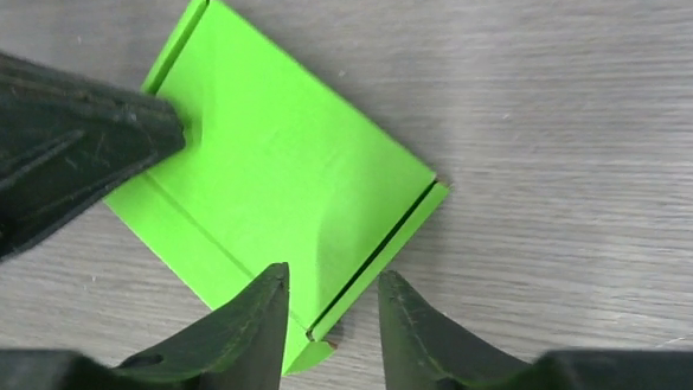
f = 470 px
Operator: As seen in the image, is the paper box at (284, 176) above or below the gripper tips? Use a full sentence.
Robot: In the image, the paper box at (284, 176) is above the gripper tips.
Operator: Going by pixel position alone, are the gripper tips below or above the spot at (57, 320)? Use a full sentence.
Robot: The gripper tips appear above the spot at (57, 320) in the frame.
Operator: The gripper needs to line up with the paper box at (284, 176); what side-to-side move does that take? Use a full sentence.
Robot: The side offset from the fingertips to the paper box at (284, 176) works out to 1.9 cm to the left.
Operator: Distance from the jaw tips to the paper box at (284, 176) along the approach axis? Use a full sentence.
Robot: To be level with the paper box at (284, 176), the gripper must still advance 5.0 cm.
